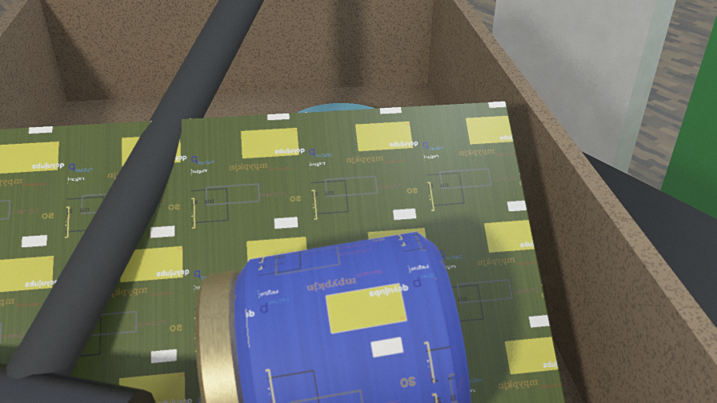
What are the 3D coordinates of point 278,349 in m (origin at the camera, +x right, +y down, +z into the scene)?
(-0.028, 0.052, 0.243)

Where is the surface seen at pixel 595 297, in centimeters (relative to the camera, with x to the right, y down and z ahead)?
(13.0, 5.2, 37.6)

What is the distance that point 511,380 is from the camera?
33.3 centimetres

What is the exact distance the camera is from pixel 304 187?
14.14 inches

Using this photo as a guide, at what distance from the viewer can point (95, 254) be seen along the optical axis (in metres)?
0.314

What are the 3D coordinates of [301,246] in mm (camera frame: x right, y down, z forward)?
(-29, 23, 348)

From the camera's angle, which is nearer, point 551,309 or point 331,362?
point 331,362

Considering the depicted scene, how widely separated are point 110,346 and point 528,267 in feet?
0.689

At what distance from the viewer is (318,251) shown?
0.907ft

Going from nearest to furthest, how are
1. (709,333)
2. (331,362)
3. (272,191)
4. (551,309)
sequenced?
(331,362)
(709,333)
(272,191)
(551,309)

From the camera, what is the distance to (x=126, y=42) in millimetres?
677

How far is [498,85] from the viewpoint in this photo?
1.686 feet

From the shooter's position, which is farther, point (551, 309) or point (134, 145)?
point (551, 309)

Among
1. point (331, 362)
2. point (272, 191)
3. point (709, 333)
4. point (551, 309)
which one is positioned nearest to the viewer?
point (331, 362)

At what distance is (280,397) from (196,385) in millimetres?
95

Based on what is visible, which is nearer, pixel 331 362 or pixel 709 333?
pixel 331 362

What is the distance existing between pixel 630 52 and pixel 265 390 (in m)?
1.389

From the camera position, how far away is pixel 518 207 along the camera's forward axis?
0.365 meters

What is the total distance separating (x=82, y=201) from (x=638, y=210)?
16.84 inches

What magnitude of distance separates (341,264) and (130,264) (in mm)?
129

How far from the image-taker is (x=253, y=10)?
1.411 ft

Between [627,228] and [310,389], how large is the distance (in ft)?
0.631

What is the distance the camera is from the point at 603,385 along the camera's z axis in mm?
374
